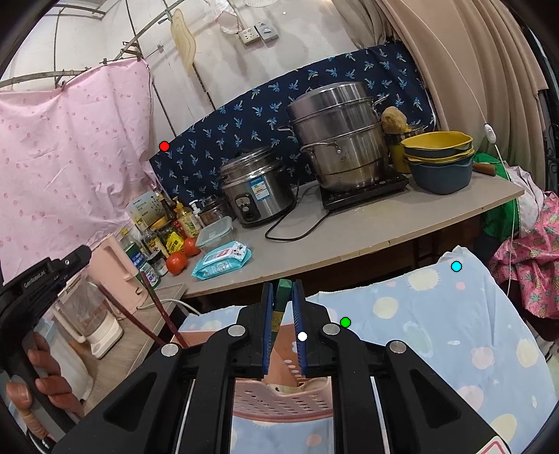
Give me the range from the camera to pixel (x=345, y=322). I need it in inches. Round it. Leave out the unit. 13
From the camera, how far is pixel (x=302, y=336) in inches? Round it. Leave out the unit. 3
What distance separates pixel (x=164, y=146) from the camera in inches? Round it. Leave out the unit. 38
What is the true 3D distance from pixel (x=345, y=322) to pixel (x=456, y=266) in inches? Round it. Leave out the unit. 9
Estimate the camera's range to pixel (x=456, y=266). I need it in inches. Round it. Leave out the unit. 12
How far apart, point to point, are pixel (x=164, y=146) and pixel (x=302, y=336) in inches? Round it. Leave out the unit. 48
